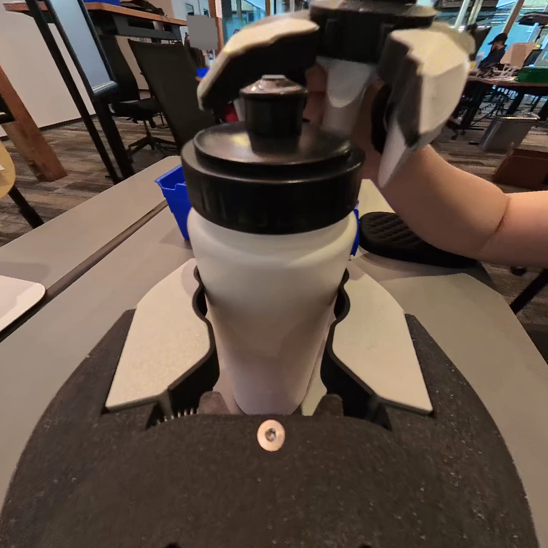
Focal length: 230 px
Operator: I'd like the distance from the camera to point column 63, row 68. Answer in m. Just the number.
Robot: 1.300
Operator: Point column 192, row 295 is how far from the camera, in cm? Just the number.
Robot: 9.5
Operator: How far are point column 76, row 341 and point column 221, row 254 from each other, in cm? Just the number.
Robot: 27.8
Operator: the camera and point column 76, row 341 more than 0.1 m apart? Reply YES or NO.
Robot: YES
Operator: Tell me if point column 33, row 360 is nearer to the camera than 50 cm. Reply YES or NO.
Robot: YES
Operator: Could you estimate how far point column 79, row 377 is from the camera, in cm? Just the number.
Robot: 6.4
